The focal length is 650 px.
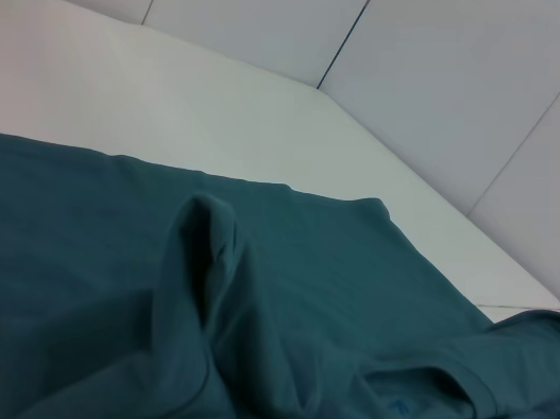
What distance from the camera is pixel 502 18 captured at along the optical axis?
3.165ft

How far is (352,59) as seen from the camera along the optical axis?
1.155m

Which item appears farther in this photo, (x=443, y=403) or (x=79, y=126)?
(x=79, y=126)

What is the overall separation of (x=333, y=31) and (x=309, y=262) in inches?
27.04

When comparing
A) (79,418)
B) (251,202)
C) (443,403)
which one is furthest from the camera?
(251,202)

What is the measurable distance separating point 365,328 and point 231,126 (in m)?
0.345

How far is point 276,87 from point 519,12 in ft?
1.204

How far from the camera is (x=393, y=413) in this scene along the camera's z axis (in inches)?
16.23

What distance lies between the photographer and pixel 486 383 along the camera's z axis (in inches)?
18.04

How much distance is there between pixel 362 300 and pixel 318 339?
0.340 feet

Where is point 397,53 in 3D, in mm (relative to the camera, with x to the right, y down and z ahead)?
(195, -259, 1090)

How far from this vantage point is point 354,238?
65.8 cm

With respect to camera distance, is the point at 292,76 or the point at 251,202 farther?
the point at 292,76

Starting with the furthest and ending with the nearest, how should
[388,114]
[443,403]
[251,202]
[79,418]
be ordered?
[388,114]
[251,202]
[443,403]
[79,418]

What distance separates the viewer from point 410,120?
1.065m

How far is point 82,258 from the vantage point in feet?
1.304

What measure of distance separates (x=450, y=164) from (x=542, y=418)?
1.823 ft

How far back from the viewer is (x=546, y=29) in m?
0.916

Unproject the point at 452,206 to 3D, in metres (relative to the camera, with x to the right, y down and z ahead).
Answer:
(0.256, -0.005, 0.982)

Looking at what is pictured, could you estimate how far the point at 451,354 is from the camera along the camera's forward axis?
46.5cm

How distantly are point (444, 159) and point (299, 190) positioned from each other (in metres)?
0.395

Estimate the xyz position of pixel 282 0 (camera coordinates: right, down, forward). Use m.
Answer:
(0.003, -0.335, 1.044)

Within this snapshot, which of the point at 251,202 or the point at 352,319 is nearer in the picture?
the point at 352,319
